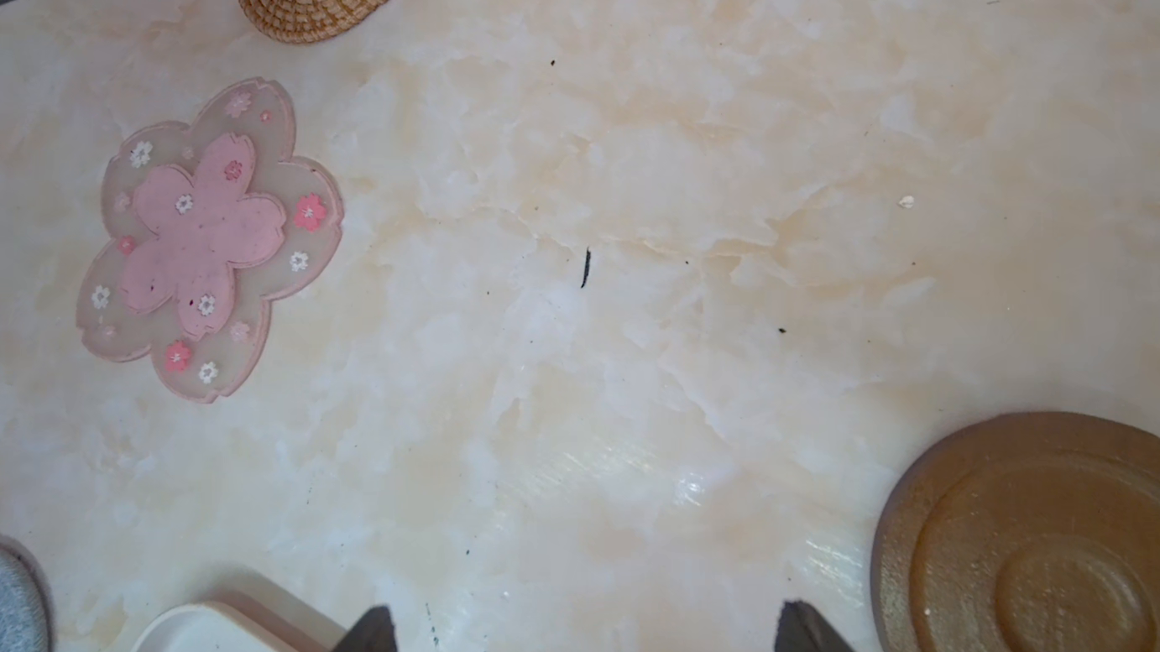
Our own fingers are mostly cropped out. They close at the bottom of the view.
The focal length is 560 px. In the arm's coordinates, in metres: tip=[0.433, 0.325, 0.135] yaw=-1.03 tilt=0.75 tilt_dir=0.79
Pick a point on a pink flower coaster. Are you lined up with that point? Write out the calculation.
Pink flower coaster: at (222, 213)
Spot straight below the gripper: (652, 561)
Error right in the picture ≈ -0.213 m
Error up in the picture ≈ 0.146 m
Picture right, in the arm's axes = (cos(yaw), sin(yaw)) = (cos(-1.03), sin(-1.03)) = (0.515, -0.857)
Picture up, in the arm's axes = (-sin(yaw), cos(yaw)) = (0.857, 0.515)
Move = error right · picture right + error up · picture up = -0.213 · (0.515, -0.857) + 0.146 · (0.857, 0.515) = (0.015, 0.258) m
New position = tip + move = (0.433, 0.325) + (0.015, 0.258) = (0.448, 0.583) m
Distance to move = √(0.015² + 0.258²) = 0.258 m
Lined up (within 0.02 m)? 0.258 ≥ 0.02, so no
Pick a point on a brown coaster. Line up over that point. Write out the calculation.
Brown coaster: at (1094, 612)
Spot straight below the gripper: (652, 561)
Error right in the picture ≈ 0.133 m
Error up in the picture ≈ -0.008 m
Picture right, in the arm's axes = (cos(yaw), sin(yaw)) = (cos(-1.03), sin(-1.03)) = (0.515, -0.857)
Picture up, in the arm's axes = (-sin(yaw), cos(yaw)) = (0.857, 0.515)
Move = error right · picture right + error up · picture up = 0.133 · (0.515, -0.857) + (-0.008) · (0.857, 0.515) = (0.062, -0.118) m
New position = tip + move = (0.433, 0.325) + (0.062, -0.118) = (0.495, 0.207) m
Distance to move = √(0.062² + (-0.118)²) = 0.133 m
Already lined up (within 0.02 m)? 0.133 ≥ 0.02, so no
